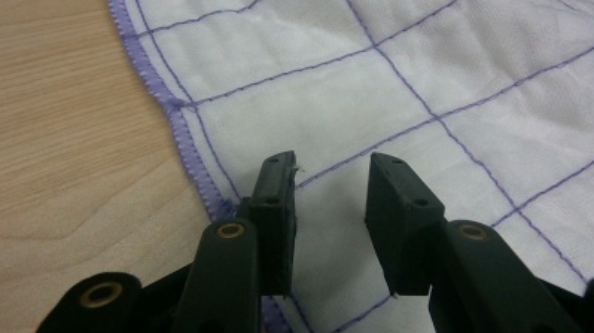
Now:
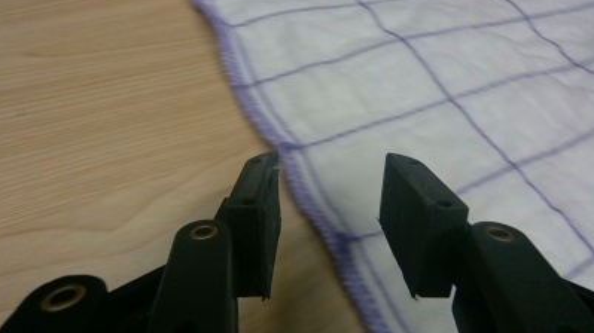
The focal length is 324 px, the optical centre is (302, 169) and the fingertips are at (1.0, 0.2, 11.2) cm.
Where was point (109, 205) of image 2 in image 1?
[57, 209]
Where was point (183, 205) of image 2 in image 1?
[146, 202]
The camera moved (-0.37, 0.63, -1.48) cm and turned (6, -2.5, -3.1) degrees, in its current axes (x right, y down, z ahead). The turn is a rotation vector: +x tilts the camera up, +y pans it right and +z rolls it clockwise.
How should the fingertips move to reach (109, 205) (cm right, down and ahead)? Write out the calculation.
Match in image 1: (57, 209)
Lens distortion: small
Without the rotation = (57, 209) rotated by (-6, 2.5, 3.1) degrees = (72, 229)
Parallax in x = 72 - 109 = -37 px
Pixels from centre = 72 - 302 = -230 px
Depth = (focal length * move right - pixels from centre * move ahead) / parallax = (324 * (-0.37) - (-230) * (-1.48)) / (-37) = (-119.88 - 340.4) / (-37) = -460.28 / (-37) = 12.4 cm
Right of the camera = (x - centre x) * depth / focal length = (109 - 302) * 12.4 / 324 = -7.4 cm
Down from the camera = (y - centre y) * depth / focal length = (205 - 169) * 12.4 / 324 = 1.4 cm
Offset = (right, down, depth) - fingertips = (-7.4, 1.4, 12.4) - (1.0, 0.2, 11.2) = (-8.4, 1.2, 1.2) cm
Between the fingers? no
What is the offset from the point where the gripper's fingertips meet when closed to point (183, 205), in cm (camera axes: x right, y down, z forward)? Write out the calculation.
Match in image 1: (146, 202)
Lens distortion: small
Without the rotation = (146, 202) rotated by (-6, 2.5, 3.1) degrees = (158, 228)
Parallax in x = 158 - 183 = -25 px
Pixels from centre = 158 - 302 = -144 px
Depth = (focal length * move right - pixels from centre * move ahead) / parallax = (324 * (-0.37) - (-144) * (-1.48)) / (-25) = (-119.88 - 213.12) / (-25) = -333 / (-25) = 13.3 cm
Right of the camera = (x - centre x) * depth / focal length = (183 - 302) * 13.3 / 324 = -4.9 cm
Down from the camera = (y - centre y) * depth / focal length = (205 - 169) * 13.3 / 324 = 1.5 cm
Offset = (right, down, depth) - fingertips = (-4.9, 1.5, 13.3) - (1.0, 0.2, 11.2) = (-5.9, 1.3, 2.1) cm
Between the fingers? no
